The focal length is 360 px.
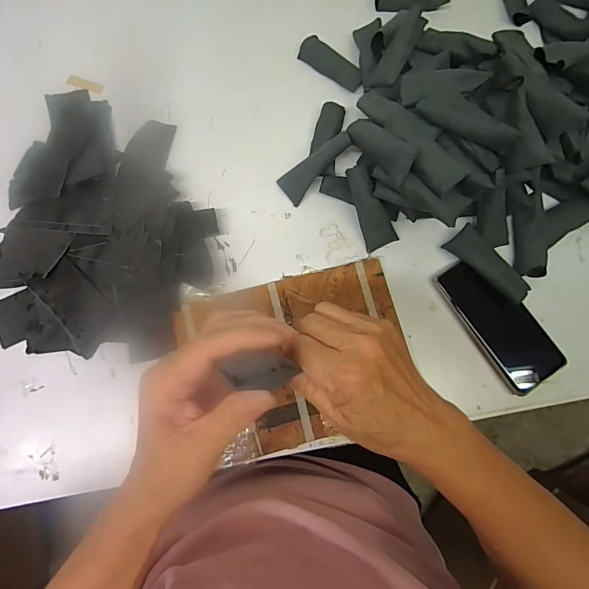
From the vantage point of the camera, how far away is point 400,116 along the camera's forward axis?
0.403 metres

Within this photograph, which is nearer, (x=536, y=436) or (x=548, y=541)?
(x=548, y=541)

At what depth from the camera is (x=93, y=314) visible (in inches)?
16.14

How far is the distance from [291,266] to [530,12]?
0.542 meters

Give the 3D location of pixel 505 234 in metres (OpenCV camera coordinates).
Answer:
(0.262, -0.078, 0.461)

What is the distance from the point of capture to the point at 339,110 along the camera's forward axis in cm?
47.3

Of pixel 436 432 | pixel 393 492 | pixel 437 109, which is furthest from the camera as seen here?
pixel 393 492

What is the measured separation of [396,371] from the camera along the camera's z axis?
0.749ft

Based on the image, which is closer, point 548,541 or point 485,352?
point 548,541

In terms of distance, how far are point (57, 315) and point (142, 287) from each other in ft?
0.318

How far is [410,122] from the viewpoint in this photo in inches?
15.78

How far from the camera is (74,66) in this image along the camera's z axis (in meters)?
0.471

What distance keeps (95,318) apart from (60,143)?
238 millimetres

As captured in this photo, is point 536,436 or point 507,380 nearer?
point 507,380

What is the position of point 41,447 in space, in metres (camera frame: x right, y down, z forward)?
(-0.270, 0.159, 0.396)

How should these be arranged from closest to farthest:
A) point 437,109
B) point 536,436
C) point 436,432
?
point 436,432 → point 437,109 → point 536,436

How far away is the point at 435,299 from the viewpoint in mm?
454

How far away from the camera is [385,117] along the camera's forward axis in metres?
0.407

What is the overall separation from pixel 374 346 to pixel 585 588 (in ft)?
0.645

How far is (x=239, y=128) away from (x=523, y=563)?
0.501 meters

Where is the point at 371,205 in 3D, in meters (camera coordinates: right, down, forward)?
(0.091, -0.109, 0.430)

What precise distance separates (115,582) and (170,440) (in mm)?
107

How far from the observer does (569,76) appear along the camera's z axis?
1.341 ft
